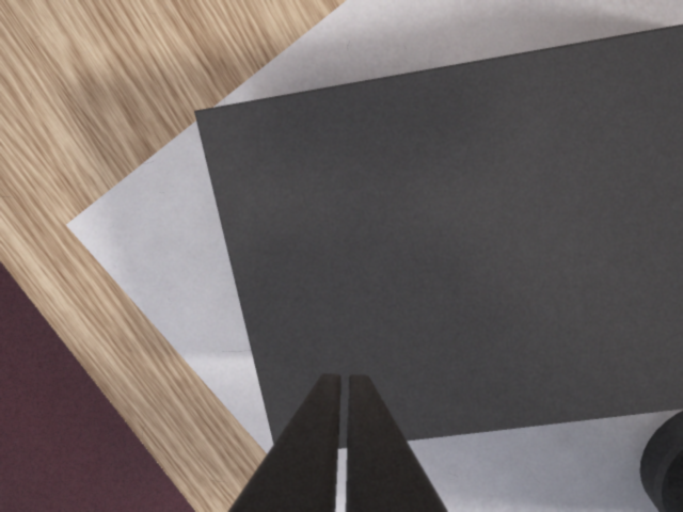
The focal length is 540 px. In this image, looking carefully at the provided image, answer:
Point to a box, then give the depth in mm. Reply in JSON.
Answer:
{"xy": [465, 237], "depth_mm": 204}

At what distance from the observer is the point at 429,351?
219mm

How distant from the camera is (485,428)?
22.8cm

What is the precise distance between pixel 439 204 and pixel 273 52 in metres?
0.134

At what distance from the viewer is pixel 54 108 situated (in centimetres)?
28.8

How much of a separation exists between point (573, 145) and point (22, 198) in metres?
0.286

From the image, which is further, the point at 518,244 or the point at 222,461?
the point at 222,461

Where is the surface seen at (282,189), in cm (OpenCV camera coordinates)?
(-2.2, -2.5, 20.2)

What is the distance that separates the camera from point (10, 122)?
29.1 centimetres

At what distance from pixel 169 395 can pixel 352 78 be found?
0.724 feet

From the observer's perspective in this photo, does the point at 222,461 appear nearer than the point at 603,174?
No

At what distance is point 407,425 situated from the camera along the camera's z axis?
229mm

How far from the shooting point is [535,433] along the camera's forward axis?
0.334 metres

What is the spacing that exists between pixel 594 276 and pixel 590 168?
1.66 inches

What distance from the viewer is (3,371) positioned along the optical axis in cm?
120.5

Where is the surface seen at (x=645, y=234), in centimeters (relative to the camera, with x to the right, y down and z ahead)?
(11.3, -0.8, 20.1)

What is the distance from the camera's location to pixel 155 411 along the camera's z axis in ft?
1.119

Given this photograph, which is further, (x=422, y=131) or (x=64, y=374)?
(x=64, y=374)
